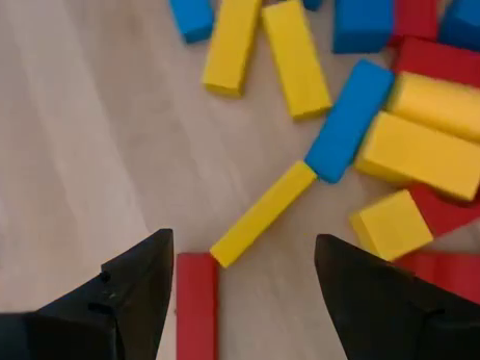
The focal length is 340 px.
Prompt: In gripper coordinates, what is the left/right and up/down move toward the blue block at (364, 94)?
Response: Right: 0.076 meters, up: 0.041 meters

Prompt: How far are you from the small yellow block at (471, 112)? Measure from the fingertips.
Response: Roughly 0.158 meters

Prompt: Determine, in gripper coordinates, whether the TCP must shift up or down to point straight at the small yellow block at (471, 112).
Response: Up

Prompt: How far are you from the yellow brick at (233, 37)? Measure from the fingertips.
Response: Roughly 0.164 meters

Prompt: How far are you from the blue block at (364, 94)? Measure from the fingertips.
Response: Roughly 0.145 meters

